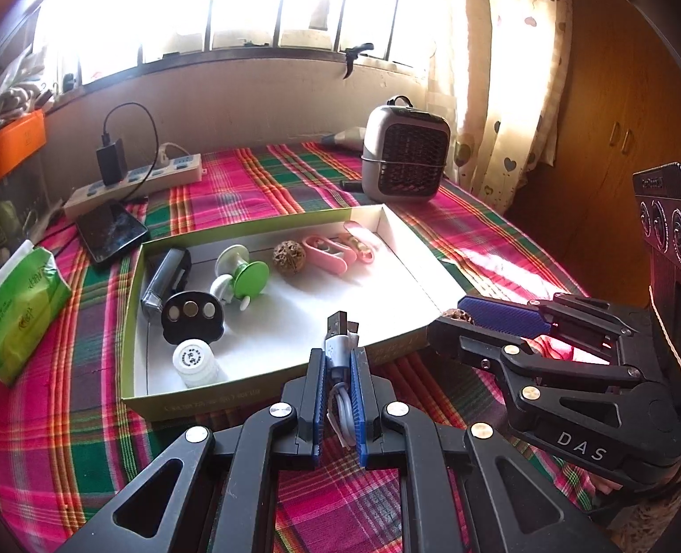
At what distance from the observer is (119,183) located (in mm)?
304

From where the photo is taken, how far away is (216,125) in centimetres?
45.4

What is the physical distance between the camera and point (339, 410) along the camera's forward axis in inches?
3.97

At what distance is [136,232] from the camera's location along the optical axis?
9.58 inches

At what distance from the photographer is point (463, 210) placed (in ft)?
1.305

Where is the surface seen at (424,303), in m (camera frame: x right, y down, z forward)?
(0.074, 0.023, 0.231)

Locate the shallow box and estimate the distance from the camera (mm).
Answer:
(407, 339), 171 mm

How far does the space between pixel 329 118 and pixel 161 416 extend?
0.632 meters

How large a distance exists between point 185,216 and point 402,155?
277 mm

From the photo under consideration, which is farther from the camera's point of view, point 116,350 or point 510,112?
point 510,112

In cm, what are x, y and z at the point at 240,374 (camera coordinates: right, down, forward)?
(-6.6, 6.4, 16.1)

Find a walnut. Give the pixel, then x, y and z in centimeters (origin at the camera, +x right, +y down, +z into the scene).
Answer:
(287, 258), at (-4.3, -1.5, 22.1)

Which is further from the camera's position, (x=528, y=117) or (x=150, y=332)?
(x=528, y=117)

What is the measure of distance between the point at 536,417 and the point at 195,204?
0.374m

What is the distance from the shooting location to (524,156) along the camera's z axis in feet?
2.325

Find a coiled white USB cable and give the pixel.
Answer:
(339, 347)

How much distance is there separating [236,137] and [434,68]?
0.456m

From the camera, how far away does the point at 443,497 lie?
4.2cm

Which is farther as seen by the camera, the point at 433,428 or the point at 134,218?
the point at 134,218

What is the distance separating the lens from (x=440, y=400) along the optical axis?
0.550ft
